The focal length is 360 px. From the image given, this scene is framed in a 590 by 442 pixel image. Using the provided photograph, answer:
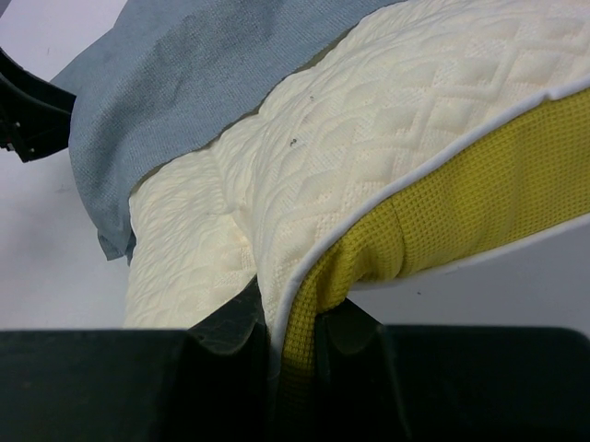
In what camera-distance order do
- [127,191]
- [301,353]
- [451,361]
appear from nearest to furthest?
[451,361] < [301,353] < [127,191]

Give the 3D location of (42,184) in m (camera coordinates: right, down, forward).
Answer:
(-0.381, -0.054, 0.551)

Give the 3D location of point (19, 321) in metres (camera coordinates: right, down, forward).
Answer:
(-0.367, 0.138, 0.485)

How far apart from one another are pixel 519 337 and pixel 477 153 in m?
0.075

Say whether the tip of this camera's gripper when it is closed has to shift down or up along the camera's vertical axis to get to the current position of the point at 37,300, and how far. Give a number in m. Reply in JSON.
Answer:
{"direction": "down", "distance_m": 0.089}

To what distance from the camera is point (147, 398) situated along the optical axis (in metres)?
0.030

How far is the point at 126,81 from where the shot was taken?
33.6 cm

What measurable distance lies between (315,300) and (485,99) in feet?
0.224

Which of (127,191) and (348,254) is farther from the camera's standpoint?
(127,191)

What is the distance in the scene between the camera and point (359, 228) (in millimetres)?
93

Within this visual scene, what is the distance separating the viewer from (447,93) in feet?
0.317

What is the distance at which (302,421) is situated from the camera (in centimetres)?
9.0

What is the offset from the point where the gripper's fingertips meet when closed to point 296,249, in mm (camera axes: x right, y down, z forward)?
(1, -13, -56)

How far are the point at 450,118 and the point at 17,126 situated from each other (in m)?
0.423

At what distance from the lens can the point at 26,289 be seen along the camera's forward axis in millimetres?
498

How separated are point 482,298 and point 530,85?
0.970ft

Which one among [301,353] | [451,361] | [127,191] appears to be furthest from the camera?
[127,191]

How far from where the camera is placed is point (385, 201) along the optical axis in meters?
0.094

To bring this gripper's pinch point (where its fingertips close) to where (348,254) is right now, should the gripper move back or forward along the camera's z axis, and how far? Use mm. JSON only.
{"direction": "back", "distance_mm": 58}

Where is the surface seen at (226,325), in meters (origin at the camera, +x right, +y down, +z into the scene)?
(-0.015, 0.024, 0.082)

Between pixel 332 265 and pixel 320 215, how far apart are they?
0.013 metres

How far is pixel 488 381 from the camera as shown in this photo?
30 mm

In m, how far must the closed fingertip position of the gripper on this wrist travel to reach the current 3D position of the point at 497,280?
0.276

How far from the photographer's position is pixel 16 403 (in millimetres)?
30

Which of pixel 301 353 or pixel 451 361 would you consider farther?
pixel 301 353

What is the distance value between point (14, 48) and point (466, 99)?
86.4 cm

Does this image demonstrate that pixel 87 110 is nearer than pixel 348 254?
No
